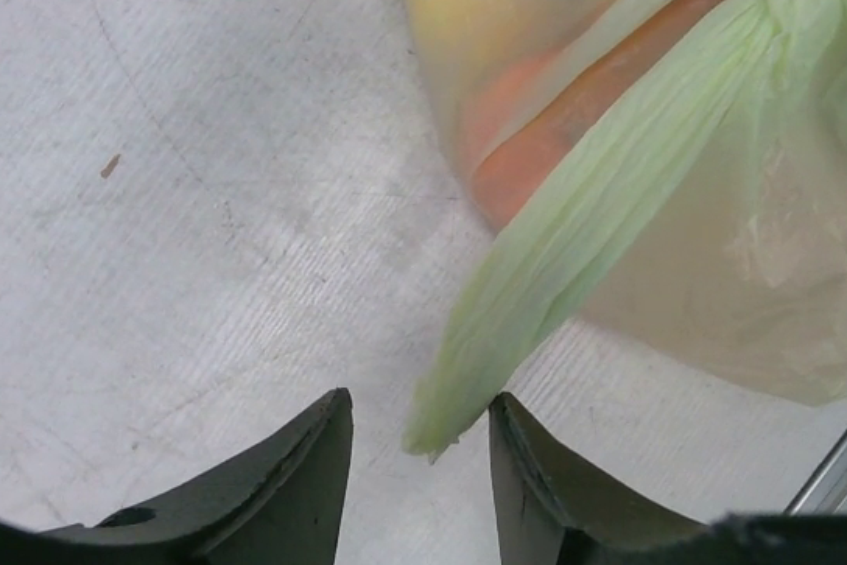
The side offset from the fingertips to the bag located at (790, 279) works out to 13.7 centimetres to the right.
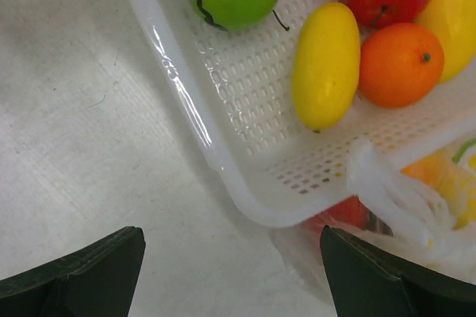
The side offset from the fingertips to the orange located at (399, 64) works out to 14.6 centimetres to the right.
